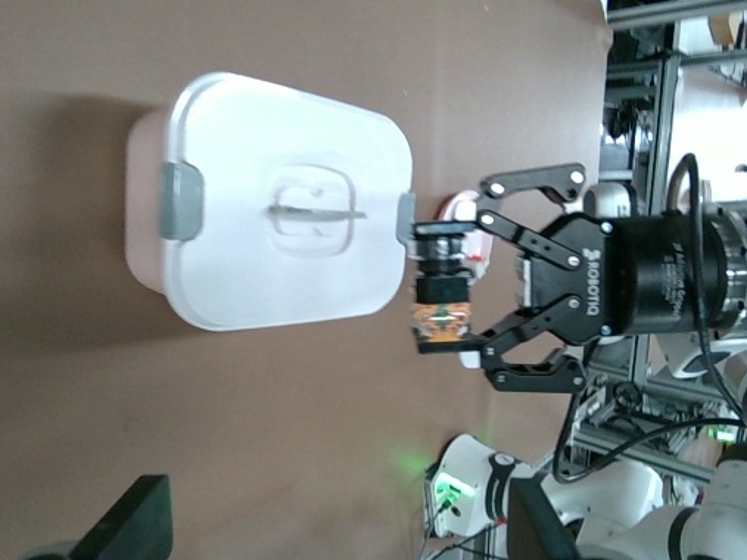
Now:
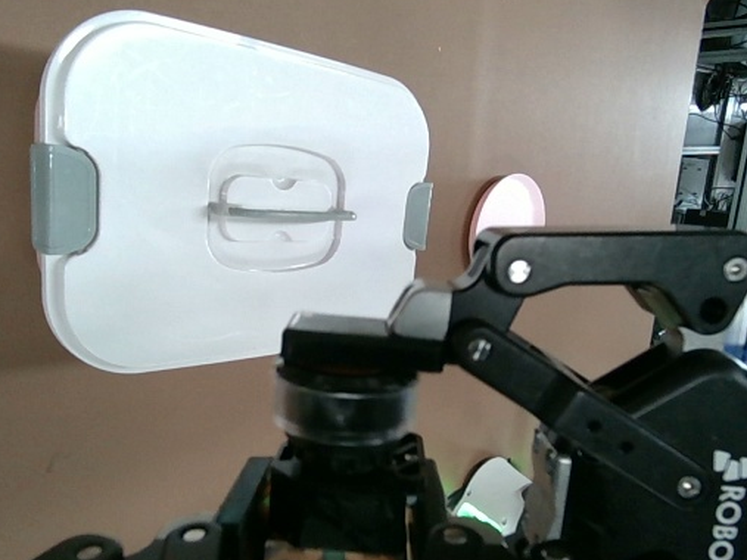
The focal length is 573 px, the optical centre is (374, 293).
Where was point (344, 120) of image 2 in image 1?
[354, 146]
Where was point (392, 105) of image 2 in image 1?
[385, 135]
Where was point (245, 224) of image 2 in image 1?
[292, 222]
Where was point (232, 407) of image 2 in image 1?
[258, 381]
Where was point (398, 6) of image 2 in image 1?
[374, 61]
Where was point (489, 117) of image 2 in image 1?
[445, 145]
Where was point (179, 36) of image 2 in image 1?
[252, 89]
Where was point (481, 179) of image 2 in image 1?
[440, 195]
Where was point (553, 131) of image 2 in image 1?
[494, 157]
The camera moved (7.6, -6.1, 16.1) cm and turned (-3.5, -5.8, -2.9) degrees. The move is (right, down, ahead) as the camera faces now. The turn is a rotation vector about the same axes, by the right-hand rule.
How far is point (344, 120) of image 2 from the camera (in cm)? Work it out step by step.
Same point in image 1: (354, 146)
Lens distortion: small
With the camera's turn undone = (354, 146) rotated by (3.5, 5.8, 2.9) degrees = (421, 108)
Disparity in x = 421 - 344 = 77 px
Pixels from centre = 421 - 374 = 47 px
Depth = (focal length * move right - pixels from centre * move ahead) / disparity = (573 * 7.6 - 47 * 16.1) / 77 = (4354.8 - 756.7) / 77 = 3598.1 / 77 = 46.7 cm
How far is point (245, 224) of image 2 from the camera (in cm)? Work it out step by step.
Same point in image 1: (292, 222)
Lens distortion: small
With the camera's turn undone = (292, 222) rotated by (3.5, 5.8, 2.9) degrees = (355, 184)
Disparity in x = 355 - 245 = 110 px
Pixels from centre = 355 - 374 = -19 px
Depth = (focal length * move right - pixels from centre * move ahead) / disparity = (573 * 7.6 - (-19) * 16.1) / 110 = (4354.8 - (-305.9)) / 110 = 4660.7 / 110 = 42.4 cm
